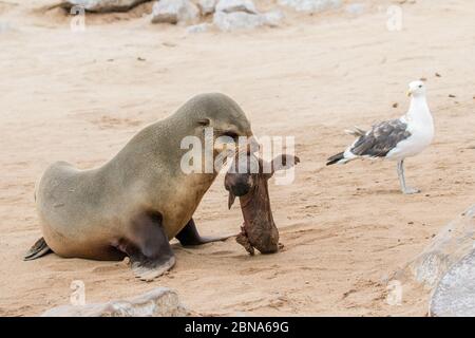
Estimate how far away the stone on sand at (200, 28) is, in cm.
1384.8
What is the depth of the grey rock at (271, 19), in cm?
1404.7
